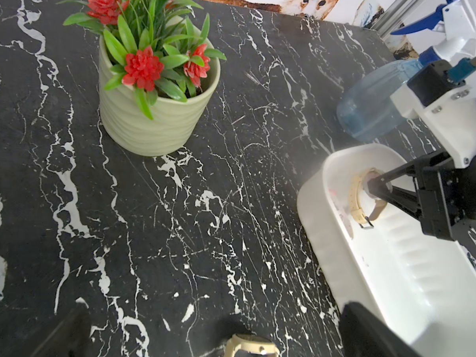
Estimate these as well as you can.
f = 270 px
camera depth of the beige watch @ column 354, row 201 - 34.4 cm.
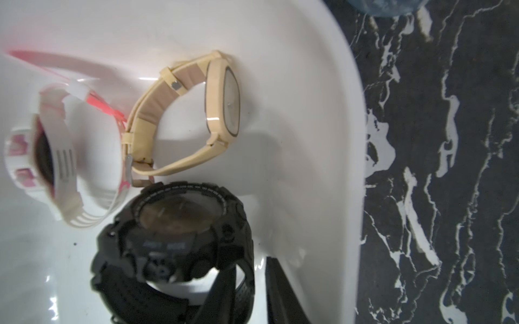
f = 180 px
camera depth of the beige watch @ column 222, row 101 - 7.9 cm.
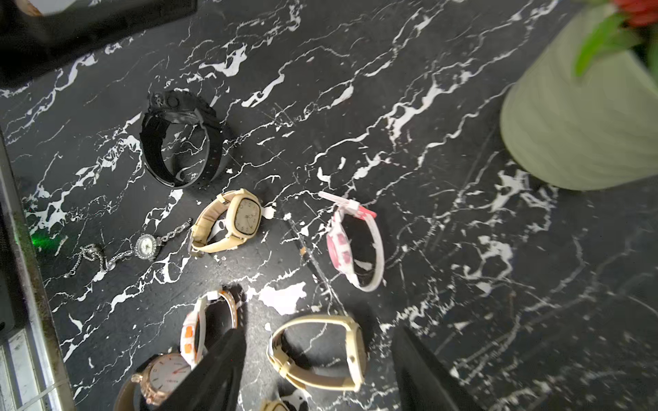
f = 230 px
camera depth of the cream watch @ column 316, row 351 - 19.1 cm.
